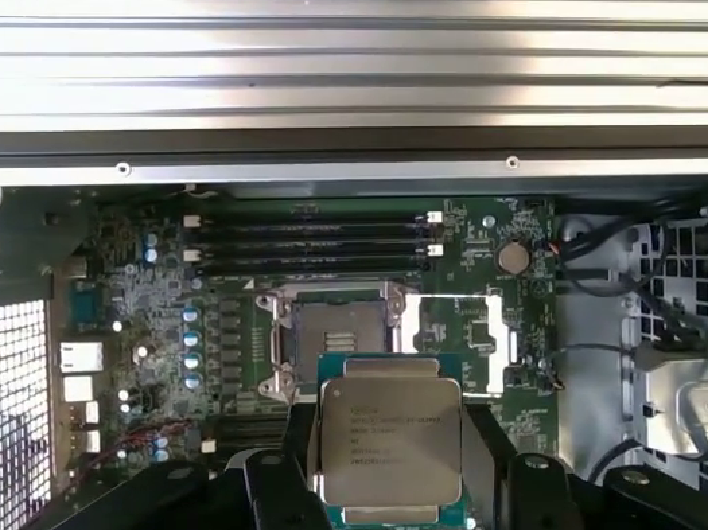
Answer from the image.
Question: Tell me the distance between the camera and the small square silvery cpu at (389, 443). (Unit: inches) Answer in JSON.
Answer: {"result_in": 6.3}

Question: Camera-to-surface at (580, 453) range? (Unit: inches) Answer in JSON.
Answer: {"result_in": 14.6}

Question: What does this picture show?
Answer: A black gripper holds a silvery processor above a green motherboard inside an open computer case, next to a ridged metal surface.

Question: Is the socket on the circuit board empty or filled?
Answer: It looks empty

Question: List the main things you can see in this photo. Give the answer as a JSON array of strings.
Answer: ["cpu", "black gripper fingers", "green motherboard", "cpu socket", "memory slots", "round coin cell battery", "black cables", "ridged metal surface", "metal computer case"]

